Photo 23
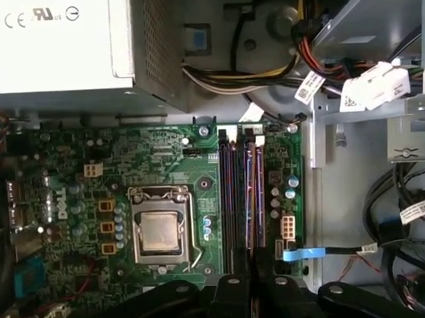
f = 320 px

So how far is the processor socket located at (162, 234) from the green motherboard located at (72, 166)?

Approximately 94mm

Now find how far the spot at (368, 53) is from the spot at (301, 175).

Approximately 105mm

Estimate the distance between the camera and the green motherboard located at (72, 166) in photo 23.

Approximately 270mm

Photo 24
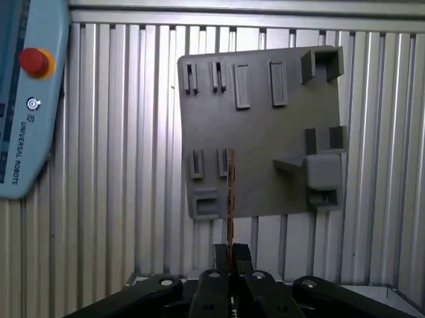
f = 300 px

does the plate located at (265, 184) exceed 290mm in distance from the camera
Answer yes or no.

Yes

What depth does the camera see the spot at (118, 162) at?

Approximately 392mm

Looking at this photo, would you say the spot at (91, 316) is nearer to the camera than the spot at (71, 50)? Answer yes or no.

Yes

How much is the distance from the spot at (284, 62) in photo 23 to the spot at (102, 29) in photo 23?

Approximately 179mm

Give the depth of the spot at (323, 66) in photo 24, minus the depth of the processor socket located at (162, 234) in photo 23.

120mm

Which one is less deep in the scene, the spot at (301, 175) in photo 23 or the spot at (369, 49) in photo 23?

The spot at (369, 49) in photo 23

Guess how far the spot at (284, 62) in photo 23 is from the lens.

Approximately 262mm

